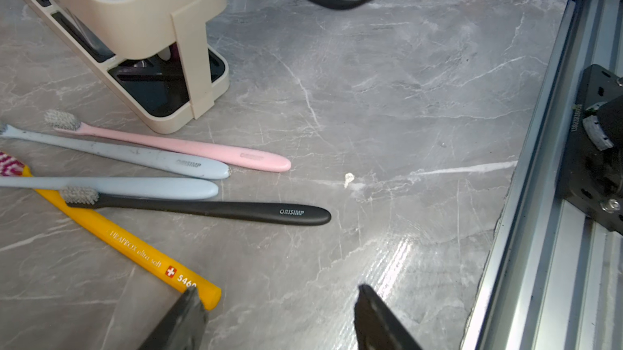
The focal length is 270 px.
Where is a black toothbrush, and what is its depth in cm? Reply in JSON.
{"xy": [284, 214], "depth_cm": 20.0}
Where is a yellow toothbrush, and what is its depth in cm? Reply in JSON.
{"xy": [168, 269], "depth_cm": 17.4}
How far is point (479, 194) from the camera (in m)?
0.243
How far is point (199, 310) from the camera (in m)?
0.091
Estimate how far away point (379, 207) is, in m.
0.223
